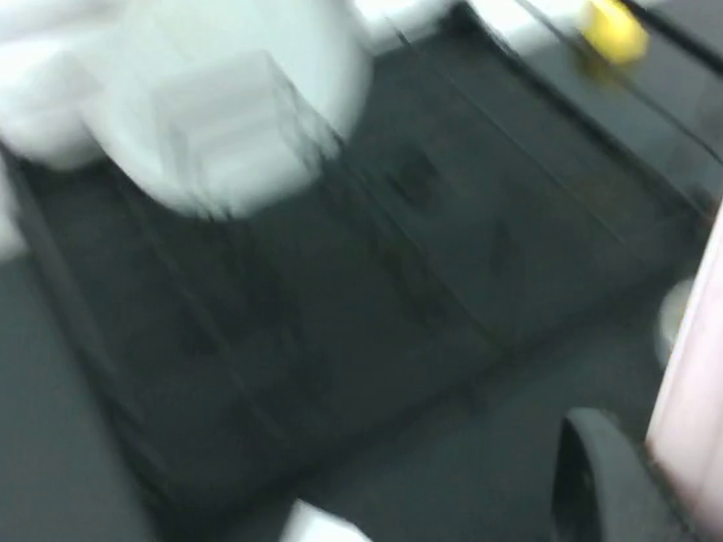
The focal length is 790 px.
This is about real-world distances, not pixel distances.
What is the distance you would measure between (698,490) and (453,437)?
40.2cm

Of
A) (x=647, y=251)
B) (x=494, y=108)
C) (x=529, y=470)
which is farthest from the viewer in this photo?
(x=494, y=108)

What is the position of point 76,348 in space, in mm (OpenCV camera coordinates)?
(-195, 53, 541)

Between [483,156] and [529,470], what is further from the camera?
[483,156]

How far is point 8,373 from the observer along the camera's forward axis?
1.763 feet

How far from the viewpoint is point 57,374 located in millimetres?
535

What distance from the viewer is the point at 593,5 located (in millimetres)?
757

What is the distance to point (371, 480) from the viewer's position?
18.84 inches

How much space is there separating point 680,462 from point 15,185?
59.9cm

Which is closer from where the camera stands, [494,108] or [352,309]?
[352,309]

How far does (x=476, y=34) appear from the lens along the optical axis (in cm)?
77.0

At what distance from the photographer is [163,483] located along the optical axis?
0.47 m

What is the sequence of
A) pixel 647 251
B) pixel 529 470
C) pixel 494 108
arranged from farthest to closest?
pixel 494 108
pixel 647 251
pixel 529 470

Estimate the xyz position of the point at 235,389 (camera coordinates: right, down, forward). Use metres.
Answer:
(-0.082, 0.077, 0.512)

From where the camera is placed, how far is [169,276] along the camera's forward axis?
1.882 ft

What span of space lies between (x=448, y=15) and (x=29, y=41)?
376 mm

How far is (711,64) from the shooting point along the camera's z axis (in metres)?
0.75

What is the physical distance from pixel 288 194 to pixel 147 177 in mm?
116

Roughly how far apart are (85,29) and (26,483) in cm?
32.2

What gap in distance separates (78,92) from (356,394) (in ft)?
1.05

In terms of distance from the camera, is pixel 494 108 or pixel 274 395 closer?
pixel 274 395

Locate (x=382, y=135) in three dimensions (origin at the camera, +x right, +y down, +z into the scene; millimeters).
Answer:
(18, -115, 676)

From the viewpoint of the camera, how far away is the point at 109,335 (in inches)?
21.20
